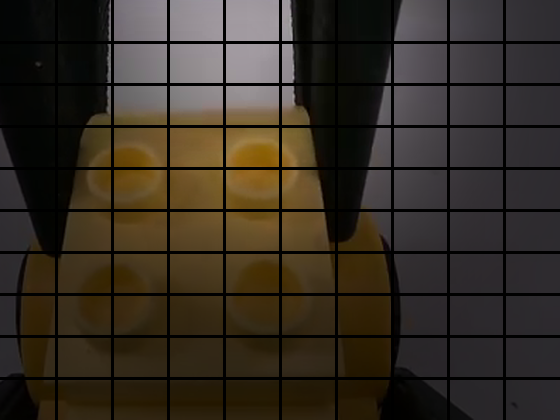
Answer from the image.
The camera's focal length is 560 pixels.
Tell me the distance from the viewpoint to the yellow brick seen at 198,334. About 2.4 inches from the camera.
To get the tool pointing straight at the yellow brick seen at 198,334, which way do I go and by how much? Correction is 0.0 inches to the left and 1.3 inches up.
